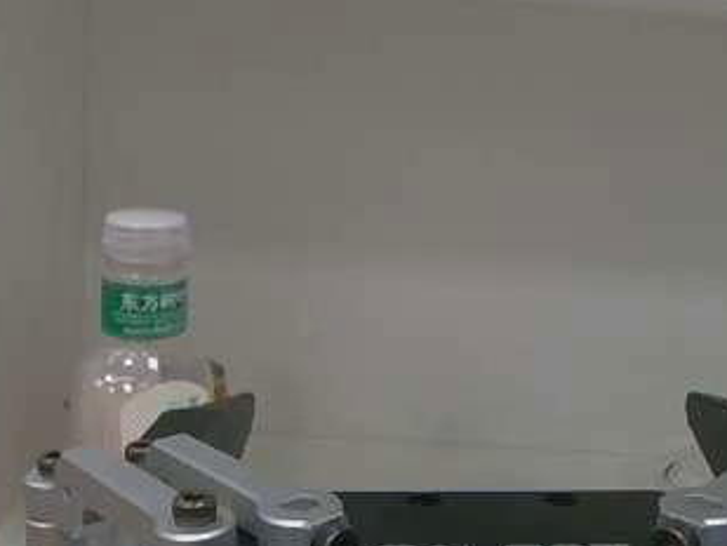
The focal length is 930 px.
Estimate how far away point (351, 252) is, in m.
0.665
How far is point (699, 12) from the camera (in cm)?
53.6
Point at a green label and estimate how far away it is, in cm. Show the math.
Location: (135, 309)
Endpoints: (102, 309), (187, 309)
Size in pixels = 187 - 102 = 85 px
Actual size ≈ 3.9 cm
Depth = focal length · actual size / size in pixels = 930 · 3.9 / 85 = 42.7 cm
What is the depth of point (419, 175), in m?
0.657
